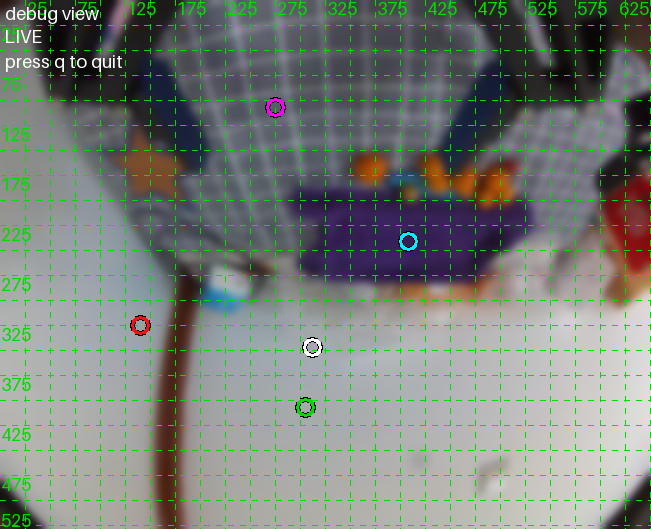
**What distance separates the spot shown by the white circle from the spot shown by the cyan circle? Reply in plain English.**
A straight line from the spot shown by the white circle to the spot shown by the cyan circle would be 34.6 centimeters long.

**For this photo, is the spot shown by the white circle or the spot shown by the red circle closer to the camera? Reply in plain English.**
Depth-wise, of the spot shown by the white circle and the spot shown by the red circle, the nearer is the spot shown by the red circle.

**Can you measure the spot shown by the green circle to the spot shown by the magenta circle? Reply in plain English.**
In the real scene, the spot shown by the green circle and the spot shown by the magenta circle are separated by 59.4 centimeters, point to point.

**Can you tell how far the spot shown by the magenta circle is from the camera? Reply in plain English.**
The camera is separated from the spot shown by the magenta circle by 25.9 centimeters.

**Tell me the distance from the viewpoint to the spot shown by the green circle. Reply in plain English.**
From the viewpoint of this photo, the spot shown by the green circle is 57.2 centimeters away.

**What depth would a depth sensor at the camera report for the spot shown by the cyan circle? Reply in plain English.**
Along the camera's viewing axis, the spot shown by the cyan circle is 46.9 centimeters out.

